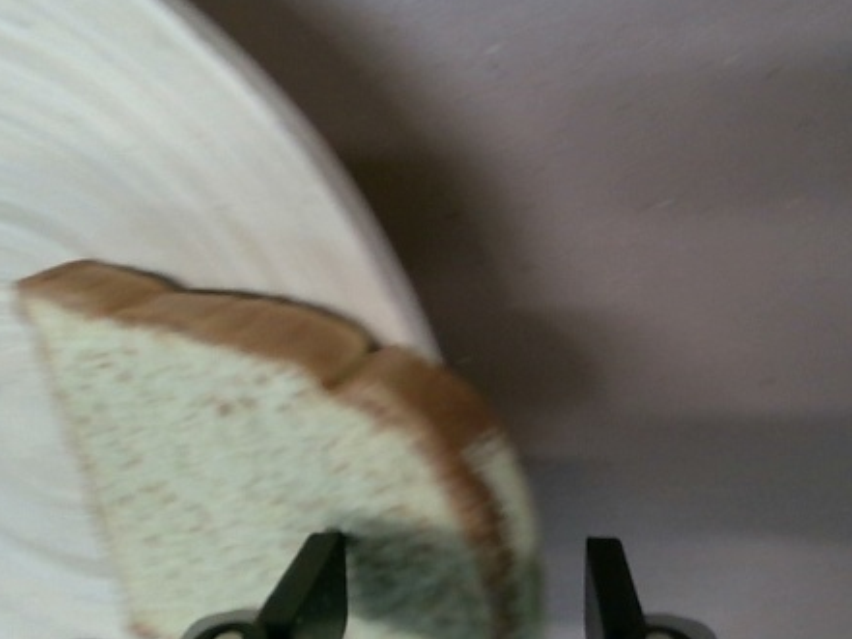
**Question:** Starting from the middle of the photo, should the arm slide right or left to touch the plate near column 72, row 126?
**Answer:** left

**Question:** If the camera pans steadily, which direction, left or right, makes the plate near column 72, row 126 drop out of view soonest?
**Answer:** right

